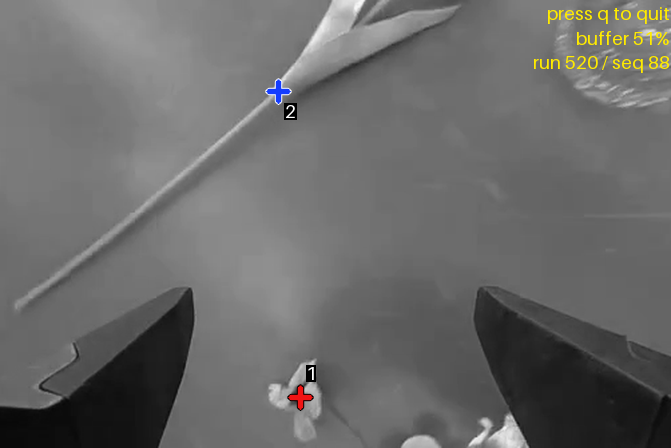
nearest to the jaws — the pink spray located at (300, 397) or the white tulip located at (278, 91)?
the pink spray

